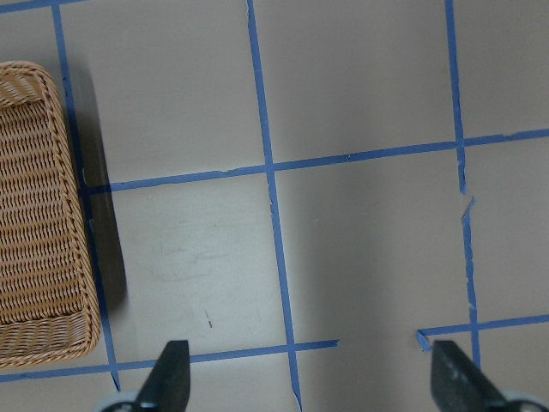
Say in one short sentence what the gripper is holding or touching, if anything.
The gripper isn't holding or touching anything.
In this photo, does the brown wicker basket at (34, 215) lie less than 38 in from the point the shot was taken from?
yes
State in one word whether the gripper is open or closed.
Open
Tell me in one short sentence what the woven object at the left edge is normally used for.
It is normally used for holding or carrying things.
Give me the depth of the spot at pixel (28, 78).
17.3 in, roughly.
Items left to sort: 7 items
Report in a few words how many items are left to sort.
7 items
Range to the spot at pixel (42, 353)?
Looks like 18.1 in.
